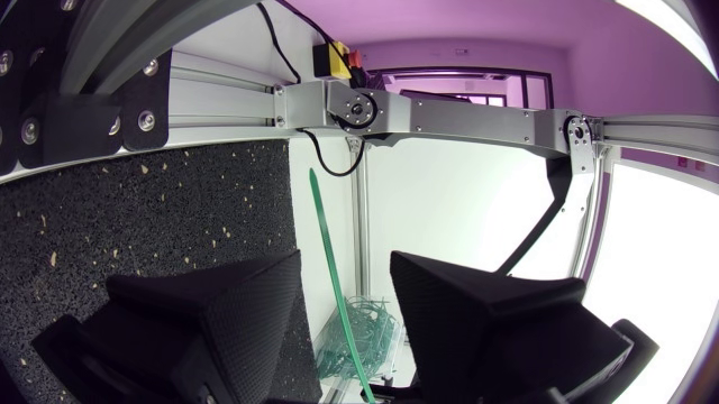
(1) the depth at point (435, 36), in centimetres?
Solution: Somewhere near 220.3 centimetres.
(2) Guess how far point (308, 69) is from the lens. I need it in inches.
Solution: 17.3 inches or so.
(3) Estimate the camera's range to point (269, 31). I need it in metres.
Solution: Close to 0.310 metres.
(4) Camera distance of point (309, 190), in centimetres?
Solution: 46.6 centimetres, roughly.
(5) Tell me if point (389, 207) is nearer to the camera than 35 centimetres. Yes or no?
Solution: No.
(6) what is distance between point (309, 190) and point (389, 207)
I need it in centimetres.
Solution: Estimated: 34.0 centimetres.
